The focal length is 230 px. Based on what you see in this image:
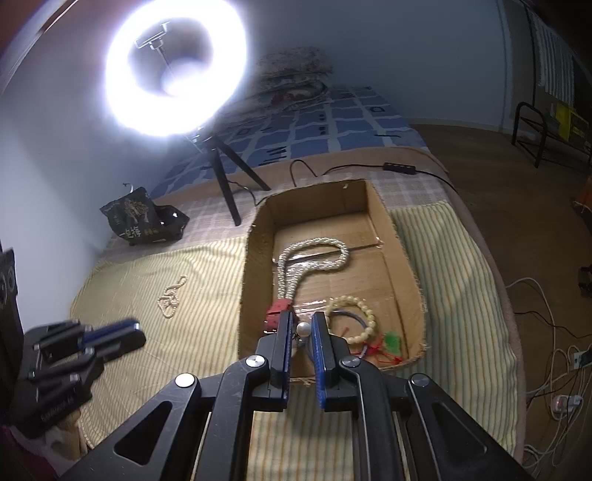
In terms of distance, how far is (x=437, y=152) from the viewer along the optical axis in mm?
1026

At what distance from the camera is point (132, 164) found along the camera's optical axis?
677mm

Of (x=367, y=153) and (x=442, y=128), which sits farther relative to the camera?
(x=442, y=128)

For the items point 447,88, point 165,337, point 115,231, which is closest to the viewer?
point 165,337

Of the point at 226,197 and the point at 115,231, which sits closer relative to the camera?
the point at 226,197

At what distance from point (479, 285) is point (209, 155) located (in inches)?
18.96

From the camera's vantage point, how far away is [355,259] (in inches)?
11.85

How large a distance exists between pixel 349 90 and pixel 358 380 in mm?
1482

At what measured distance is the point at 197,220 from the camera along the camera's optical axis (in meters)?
0.482

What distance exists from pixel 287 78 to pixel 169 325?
106.1 cm

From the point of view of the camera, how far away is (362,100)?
2.914ft

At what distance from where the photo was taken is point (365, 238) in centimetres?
31.6

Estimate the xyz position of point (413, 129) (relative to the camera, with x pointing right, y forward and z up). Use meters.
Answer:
(0.364, 0.570, 0.403)

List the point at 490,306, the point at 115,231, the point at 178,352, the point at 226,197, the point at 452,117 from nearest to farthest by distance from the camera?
the point at 490,306 < the point at 178,352 < the point at 226,197 < the point at 115,231 < the point at 452,117

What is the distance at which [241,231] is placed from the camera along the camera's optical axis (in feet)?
1.343

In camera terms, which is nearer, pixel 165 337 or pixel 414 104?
pixel 165 337

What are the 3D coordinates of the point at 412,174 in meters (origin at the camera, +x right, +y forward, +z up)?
(0.231, 0.396, 0.167)

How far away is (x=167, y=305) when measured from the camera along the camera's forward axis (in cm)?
34.1

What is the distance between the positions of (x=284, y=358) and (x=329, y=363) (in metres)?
0.018

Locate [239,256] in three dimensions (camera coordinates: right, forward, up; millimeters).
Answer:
(-96, 367, 1)

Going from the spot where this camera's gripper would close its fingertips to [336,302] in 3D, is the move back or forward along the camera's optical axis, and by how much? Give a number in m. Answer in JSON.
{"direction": "forward", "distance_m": 0.132}

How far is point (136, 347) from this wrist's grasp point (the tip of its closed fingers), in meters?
0.127

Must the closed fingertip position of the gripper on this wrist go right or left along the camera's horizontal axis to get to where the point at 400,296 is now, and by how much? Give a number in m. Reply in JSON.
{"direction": "right", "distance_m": 0.115}

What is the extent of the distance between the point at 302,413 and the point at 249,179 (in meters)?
0.508

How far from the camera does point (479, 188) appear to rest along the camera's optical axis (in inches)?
30.99

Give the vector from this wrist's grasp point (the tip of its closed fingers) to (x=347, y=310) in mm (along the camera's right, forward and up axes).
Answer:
(58, 128, -26)

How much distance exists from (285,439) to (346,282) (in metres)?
0.203
